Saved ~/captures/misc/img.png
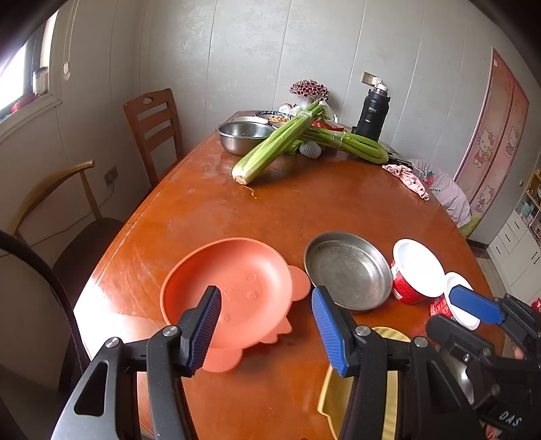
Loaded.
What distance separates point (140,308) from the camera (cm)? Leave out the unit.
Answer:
20.6
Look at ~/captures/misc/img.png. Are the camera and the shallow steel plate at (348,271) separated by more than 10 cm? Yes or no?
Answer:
yes
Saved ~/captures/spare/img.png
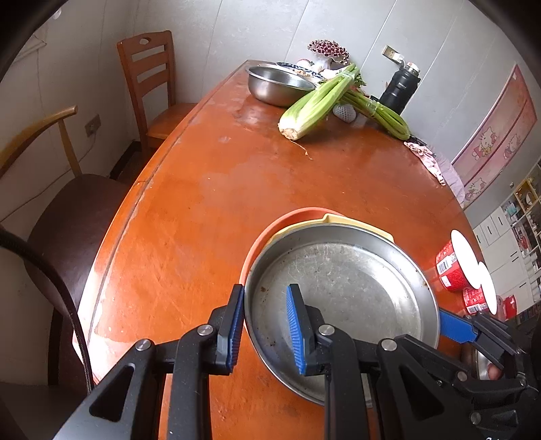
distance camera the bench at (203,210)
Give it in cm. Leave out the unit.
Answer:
19.7
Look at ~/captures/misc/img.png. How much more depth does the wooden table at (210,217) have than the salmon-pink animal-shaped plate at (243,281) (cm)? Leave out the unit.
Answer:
8.4
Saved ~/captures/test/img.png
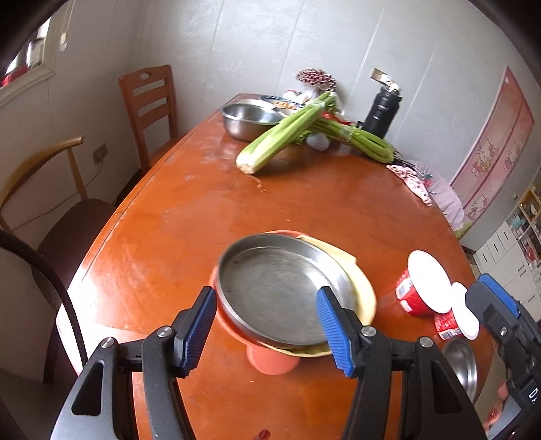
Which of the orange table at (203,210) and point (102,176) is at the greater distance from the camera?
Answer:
point (102,176)
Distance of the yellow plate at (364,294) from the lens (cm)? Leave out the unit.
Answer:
18.9
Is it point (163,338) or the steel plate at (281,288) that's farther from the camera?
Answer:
steel plate at (281,288)
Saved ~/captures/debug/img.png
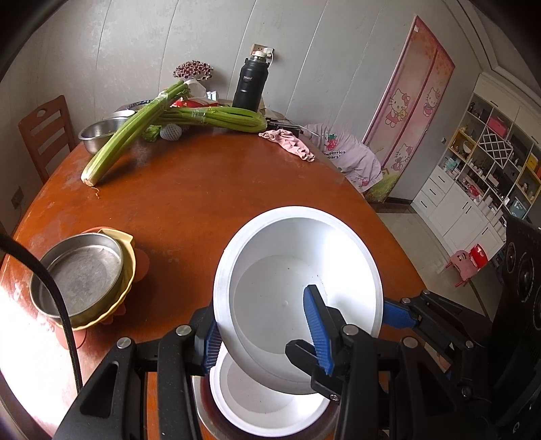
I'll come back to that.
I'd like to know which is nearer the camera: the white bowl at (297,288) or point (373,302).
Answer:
point (373,302)
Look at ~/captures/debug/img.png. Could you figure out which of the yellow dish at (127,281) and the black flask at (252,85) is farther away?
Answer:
black flask
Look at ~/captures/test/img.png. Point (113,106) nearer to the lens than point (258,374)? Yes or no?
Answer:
no
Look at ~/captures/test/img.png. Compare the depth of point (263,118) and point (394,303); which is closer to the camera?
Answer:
point (394,303)
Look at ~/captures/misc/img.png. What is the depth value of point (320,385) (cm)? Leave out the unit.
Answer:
17.2
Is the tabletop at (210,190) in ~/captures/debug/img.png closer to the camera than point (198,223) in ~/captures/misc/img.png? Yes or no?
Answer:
no
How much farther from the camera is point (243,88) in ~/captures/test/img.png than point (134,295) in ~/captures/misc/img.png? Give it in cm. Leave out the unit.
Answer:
68.1
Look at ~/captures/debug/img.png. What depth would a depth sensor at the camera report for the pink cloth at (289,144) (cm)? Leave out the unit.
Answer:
59.4
